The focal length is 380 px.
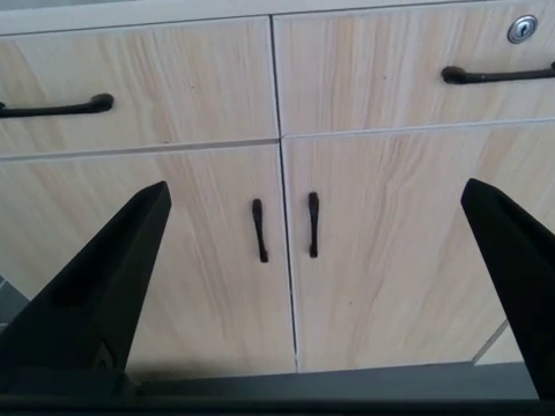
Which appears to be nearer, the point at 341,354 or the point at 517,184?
the point at 517,184

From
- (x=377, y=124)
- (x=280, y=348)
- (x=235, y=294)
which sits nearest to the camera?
(x=377, y=124)

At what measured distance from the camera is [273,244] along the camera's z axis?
47.8 cm

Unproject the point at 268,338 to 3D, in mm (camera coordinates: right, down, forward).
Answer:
(-16, 252, 726)

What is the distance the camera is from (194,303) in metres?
0.59

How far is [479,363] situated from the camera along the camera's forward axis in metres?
0.87

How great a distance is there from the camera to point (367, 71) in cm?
32.7

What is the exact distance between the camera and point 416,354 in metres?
0.83

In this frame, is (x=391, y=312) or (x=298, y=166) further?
(x=391, y=312)

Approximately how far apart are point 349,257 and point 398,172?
15.9 centimetres

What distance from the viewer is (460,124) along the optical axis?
359mm

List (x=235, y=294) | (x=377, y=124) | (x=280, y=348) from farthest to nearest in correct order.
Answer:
(x=280, y=348) → (x=235, y=294) → (x=377, y=124)

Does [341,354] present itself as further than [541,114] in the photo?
Yes

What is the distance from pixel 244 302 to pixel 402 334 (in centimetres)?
35.2

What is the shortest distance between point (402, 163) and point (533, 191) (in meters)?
0.19

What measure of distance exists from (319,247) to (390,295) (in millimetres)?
196

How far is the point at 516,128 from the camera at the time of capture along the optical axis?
0.37m

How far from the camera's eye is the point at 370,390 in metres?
0.88

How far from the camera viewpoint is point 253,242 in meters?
0.47

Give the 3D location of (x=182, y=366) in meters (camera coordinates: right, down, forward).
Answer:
(-0.213, 0.357, 0.848)

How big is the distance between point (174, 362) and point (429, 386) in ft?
1.95

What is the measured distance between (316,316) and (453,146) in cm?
38.8

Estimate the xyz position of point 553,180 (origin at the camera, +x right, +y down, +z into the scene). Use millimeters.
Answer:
(326, -32, 428)
